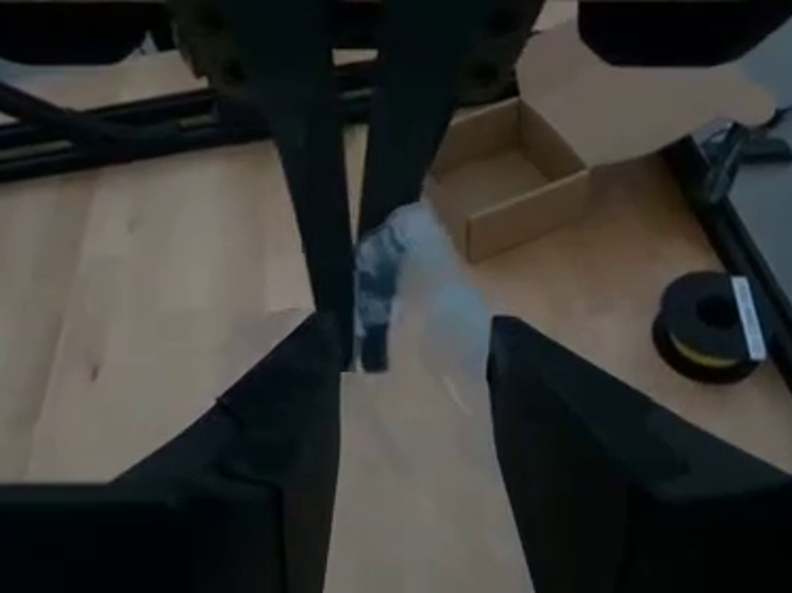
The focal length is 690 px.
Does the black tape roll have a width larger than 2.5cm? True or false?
True.
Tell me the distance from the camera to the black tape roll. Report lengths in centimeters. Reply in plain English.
43.7cm or so.
